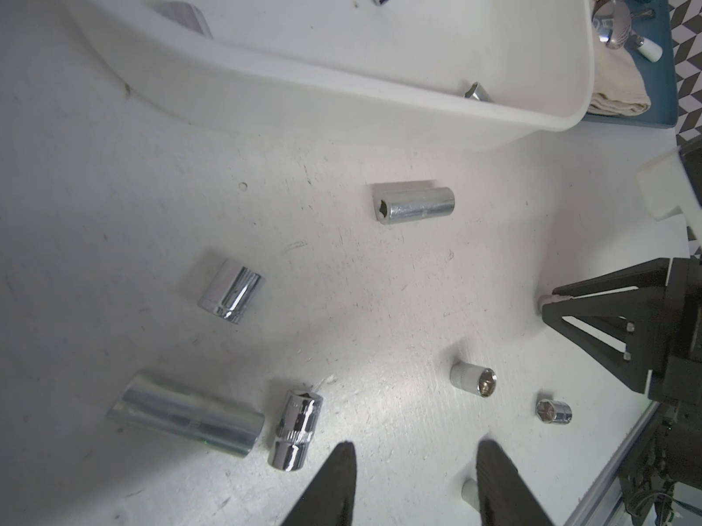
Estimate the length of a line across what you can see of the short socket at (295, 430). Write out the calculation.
Real size ~ 1.5 cm
Edge pixels: (277, 425), (312, 436)
Size in the image = sqrt((312 - 277)**2 + (436 - 425)**2) = 37 px
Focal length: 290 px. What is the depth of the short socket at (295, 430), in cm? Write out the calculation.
Distance from the camera = focal length * real size / size in the image = 290 * 1.5 / 37 = 11.8 cm
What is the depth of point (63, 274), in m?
0.102
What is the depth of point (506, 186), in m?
0.229
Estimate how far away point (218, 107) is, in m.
0.104
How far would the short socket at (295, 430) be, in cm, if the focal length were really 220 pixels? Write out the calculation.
Distance from the camera = focal length * real size / size in the image = 220 * 1.5 / 37 = 8.9 cm
